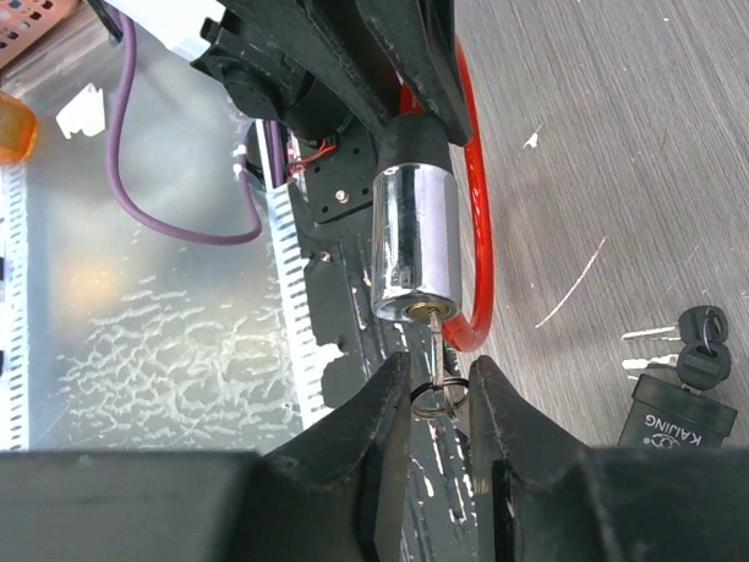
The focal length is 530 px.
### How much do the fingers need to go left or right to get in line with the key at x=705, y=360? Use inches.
Close to 6.1 in to the right.

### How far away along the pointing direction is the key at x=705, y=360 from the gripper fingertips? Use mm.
Approximately 91 mm.

